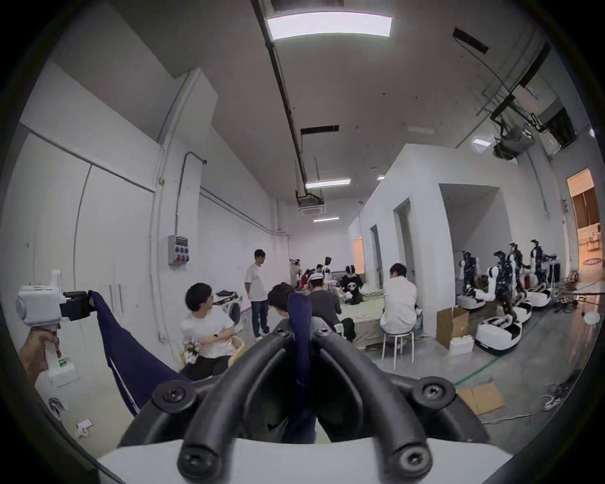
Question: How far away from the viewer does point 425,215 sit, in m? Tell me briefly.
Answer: The z-distance from the camera to point 425,215 is 2.233 meters.

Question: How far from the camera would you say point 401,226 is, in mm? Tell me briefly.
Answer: Relative to the camera, point 401,226 sits at a depth of 3453 millimeters.

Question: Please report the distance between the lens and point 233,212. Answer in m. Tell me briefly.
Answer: Point 233,212 has a depth from the camera of 5.393 meters.

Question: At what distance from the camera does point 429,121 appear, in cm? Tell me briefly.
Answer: Point 429,121 lies at roughly 398.7 centimeters from the camera.

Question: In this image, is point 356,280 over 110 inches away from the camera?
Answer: yes

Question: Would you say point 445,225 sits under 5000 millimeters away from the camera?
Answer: yes

